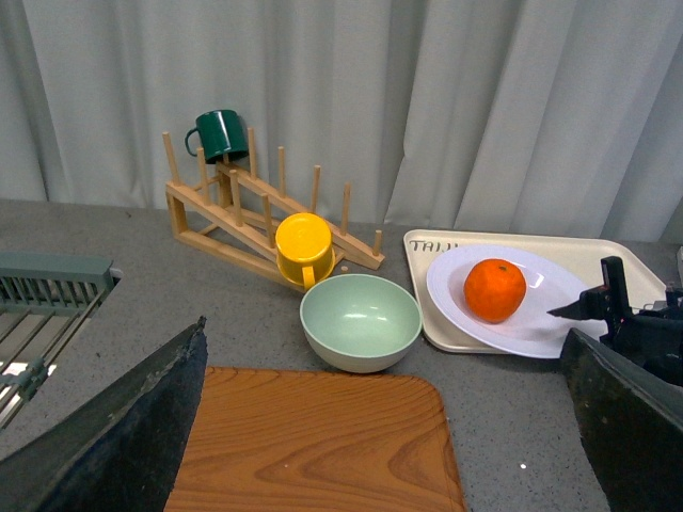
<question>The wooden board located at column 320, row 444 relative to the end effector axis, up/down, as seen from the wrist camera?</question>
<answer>down: 272 mm</answer>
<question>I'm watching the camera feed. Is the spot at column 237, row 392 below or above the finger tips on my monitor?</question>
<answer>below</answer>
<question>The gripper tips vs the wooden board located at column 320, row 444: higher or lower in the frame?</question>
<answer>higher</answer>
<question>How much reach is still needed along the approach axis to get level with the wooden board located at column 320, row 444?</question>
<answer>175 mm</answer>
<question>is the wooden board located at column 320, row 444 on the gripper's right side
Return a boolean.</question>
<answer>false</answer>
